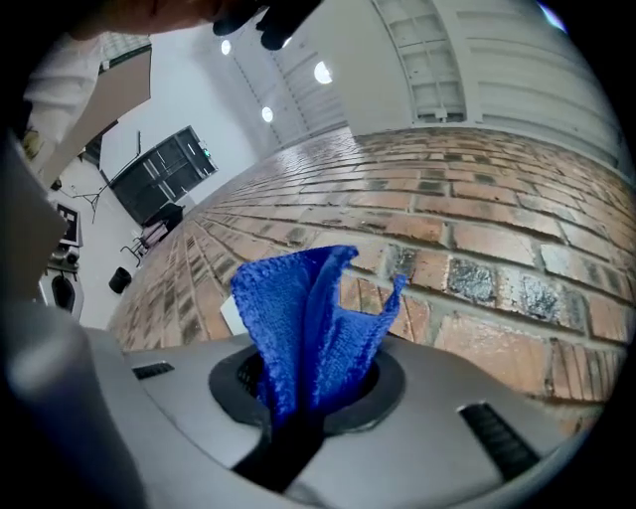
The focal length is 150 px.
The white panel located at 230,316 has a depth from the camera of 18 centimetres.
The spot at 425,278 has a depth from the camera of 13 centimetres.
The spot at 358,302 has a depth from the camera of 14 centimetres.
